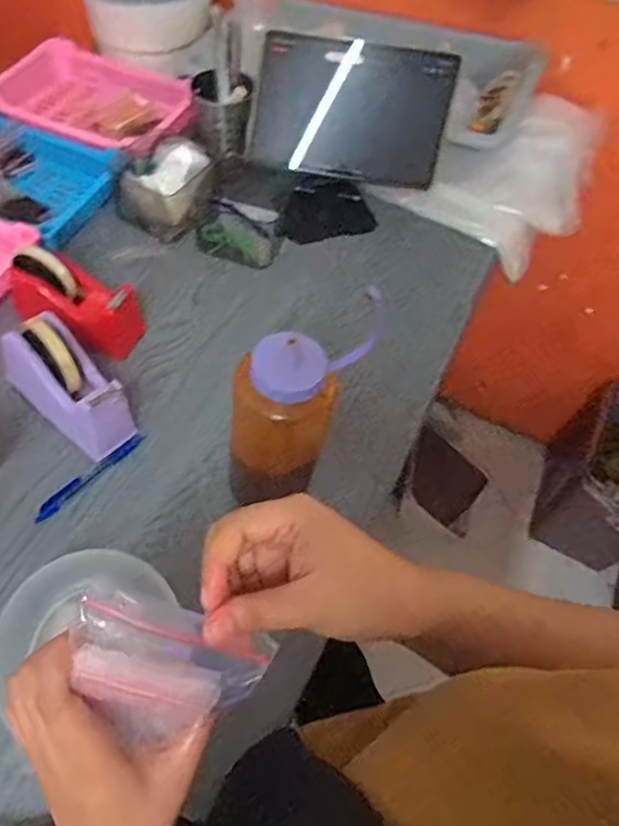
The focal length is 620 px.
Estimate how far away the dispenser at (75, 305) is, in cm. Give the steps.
Edge pixels: (10, 272), (145, 333)
Physical span parallel to the image plane ≈ 17.2 cm
Span in the image = √((145 - 10)² + (333 - 272)²) = 148 px
Depth = focal length × physical span / span in the image = 620 × 17.2 / 148 = 72.1 cm
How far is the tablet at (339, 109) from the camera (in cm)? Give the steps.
Edge pixels: (255, 92), (447, 123)
Physical span parallel to the image plane ≈ 25.3 cm
Span in the image = √((447 - 255)² + (123 - 92)²) = 194 px
Depth = focal length × physical span / span in the image = 620 × 25.3 / 194 = 80.9 cm
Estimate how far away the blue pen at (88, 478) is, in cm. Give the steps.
Edge pixels: (34, 520), (142, 434)
Physical span parallel to the image plane ≈ 14.4 cm
Span in the image = √((142 - 34)² + (520 - 434)²) = 138 px
Depth = focal length × physical span / span in the image = 620 × 14.4 / 138 = 64.7 cm
